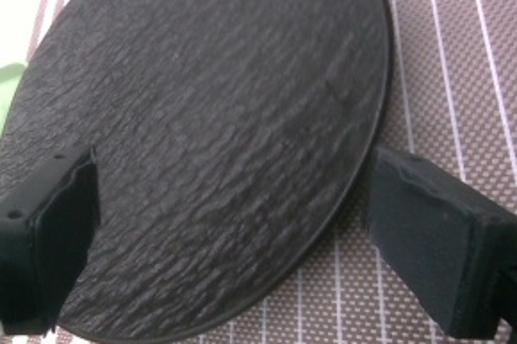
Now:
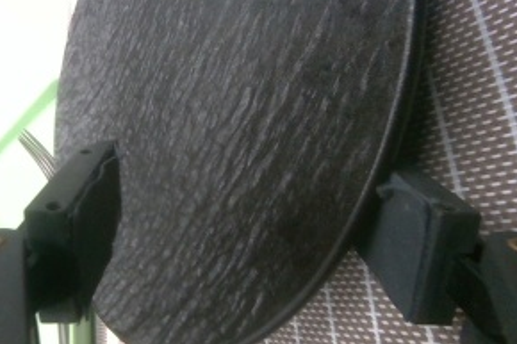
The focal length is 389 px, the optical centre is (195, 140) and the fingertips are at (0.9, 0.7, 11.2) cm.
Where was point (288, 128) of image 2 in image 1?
[264, 165]
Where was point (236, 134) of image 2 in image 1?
[213, 160]
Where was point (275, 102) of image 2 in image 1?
[255, 143]
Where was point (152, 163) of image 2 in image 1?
[118, 167]
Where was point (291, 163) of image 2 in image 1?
[263, 192]
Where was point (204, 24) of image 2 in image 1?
[199, 63]
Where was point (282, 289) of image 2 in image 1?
[244, 286]
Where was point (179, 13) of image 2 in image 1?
[175, 47]
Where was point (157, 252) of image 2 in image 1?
[110, 247]
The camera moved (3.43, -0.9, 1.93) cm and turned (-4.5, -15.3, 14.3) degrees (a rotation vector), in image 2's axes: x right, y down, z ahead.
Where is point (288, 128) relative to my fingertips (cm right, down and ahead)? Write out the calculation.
Same point in image 1: (264, 165)
Lens distortion: small
Without the rotation = (264, 165) rotated by (4.5, 15.3, -14.3) degrees = (379, 102)
Disparity in x = 379 − 288 = 91 px
Pixels from centre = 379 − 195 = 184 px
Depth = (focal length × move right − pixels from centre × move ahead) ÷ disparity = (389 × 3.43 − 184 × 1.93) ÷ 91 = (1334.27 − 355.12) ÷ 91 = 979.15 ÷ 91 = 10.8 cm
Right of the camera = (x − centre x) × depth ÷ focal length = (288 − 195) × 10.8 ÷ 389 = 2.6 cm
Down from the camera = (y − centre y) × depth ÷ focal length = (128 − 140) × 10.8 ÷ 389 = -0.3 cm
From the fingertips = (right, down, depth) − fingertips = (2.6, -0.3, 10.8) − (0.9, 0.7, 11.2) = (1.7, -1.0, -0.4) cm
Would the fingertips close on that exact spot? maybe
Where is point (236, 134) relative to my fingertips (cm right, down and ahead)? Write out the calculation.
Same point in image 1: (213, 160)
Lens distortion: small
Without the rotation = (213, 160) rotated by (4.5, 15.3, -14.3) degrees = (321, 111)
Disparity in x = 321 − 236 = 85 px
Pixels from centre = 321 − 195 = 126 px
Depth = (focal length × move right − pixels from centre × move ahead) ÷ disparity = (389 × 3.43 − 126 × 1.93) ÷ 85 = (1334.27 − 243.18) ÷ 85 = 1091.09 ÷ 85 = 12.8 cm
Right of the camera = (x − centre x) × depth ÷ focal length = (236 − 195) × 12.8 ÷ 389 = 1.3 cm
Down from the camera = (y − centre y) × depth ÷ focal length = (134 − 140) × 12.8 ÷ 389 = -0.2 cm
From the fingertips = (right, down, depth) − fingertips = (1.3, -0.2, 12.8) − (0.9, 0.7, 11.2) = (0.4, -0.9, 1.6) cm
Would the fingertips close on that exact spot? no
